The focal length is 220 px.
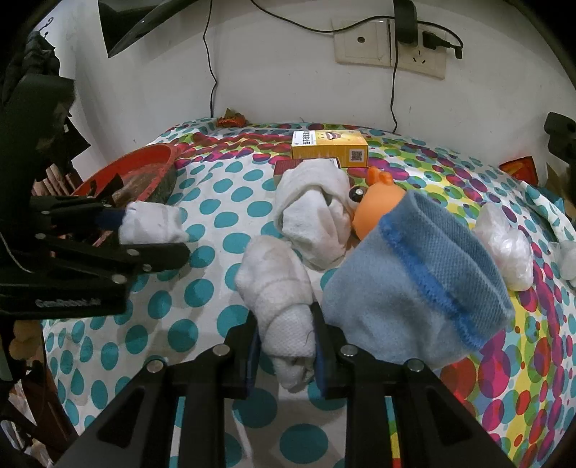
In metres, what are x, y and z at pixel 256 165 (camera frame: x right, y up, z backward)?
(-0.035, 0.104, -0.263)

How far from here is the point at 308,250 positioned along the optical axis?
0.141 m

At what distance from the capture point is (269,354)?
0.283 ft

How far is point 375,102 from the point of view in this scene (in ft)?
0.897

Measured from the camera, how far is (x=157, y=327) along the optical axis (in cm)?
13.6

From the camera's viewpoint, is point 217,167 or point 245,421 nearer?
point 245,421

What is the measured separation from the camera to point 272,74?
12.04 inches

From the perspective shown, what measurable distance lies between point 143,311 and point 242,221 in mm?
117

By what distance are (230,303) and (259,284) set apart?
57 mm

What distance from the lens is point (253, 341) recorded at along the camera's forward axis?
8.5 cm

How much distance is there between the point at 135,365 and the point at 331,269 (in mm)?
159

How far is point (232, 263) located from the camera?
166mm

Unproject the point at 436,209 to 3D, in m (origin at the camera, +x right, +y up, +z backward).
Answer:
(0.056, 0.014, -0.066)

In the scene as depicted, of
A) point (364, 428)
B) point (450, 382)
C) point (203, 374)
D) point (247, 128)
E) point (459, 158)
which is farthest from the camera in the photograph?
point (247, 128)

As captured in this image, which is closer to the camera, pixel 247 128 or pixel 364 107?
pixel 364 107

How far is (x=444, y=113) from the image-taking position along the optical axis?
225 millimetres

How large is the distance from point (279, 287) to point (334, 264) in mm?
68
